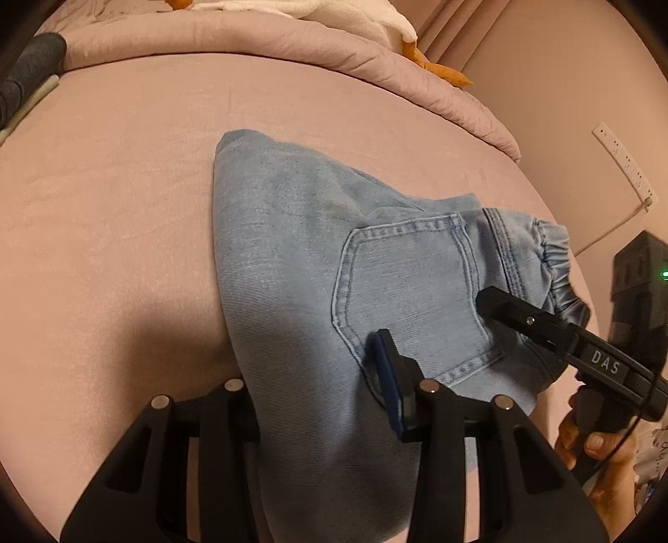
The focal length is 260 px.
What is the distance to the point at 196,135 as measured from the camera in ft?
0.520

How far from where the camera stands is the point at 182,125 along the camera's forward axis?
15.8 centimetres

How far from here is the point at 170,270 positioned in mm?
109

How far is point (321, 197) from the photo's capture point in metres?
0.140

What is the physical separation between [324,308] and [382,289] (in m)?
0.037

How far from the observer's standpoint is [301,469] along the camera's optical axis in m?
0.076

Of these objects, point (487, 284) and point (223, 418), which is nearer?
point (223, 418)

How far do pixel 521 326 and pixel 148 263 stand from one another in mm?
225

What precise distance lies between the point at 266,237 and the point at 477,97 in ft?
4.905

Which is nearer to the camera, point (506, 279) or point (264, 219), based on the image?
point (264, 219)

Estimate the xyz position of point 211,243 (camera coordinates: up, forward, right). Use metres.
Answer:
(0.015, 0.125, -0.063)

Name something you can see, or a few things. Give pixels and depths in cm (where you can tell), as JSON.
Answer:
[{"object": "pants", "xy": [292, 267], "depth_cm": 11.3}, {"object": "back pocket", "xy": [409, 288], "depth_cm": 14.1}, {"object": "pink bed", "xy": [105, 209]}]

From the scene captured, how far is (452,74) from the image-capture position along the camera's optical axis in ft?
1.733

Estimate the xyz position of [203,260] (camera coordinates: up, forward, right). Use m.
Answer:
(0.006, 0.119, -0.065)

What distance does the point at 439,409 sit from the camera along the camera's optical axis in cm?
6.4

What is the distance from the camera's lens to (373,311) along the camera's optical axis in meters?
0.127

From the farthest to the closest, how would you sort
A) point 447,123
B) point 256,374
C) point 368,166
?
1. point 447,123
2. point 368,166
3. point 256,374

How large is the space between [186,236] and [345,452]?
130 millimetres
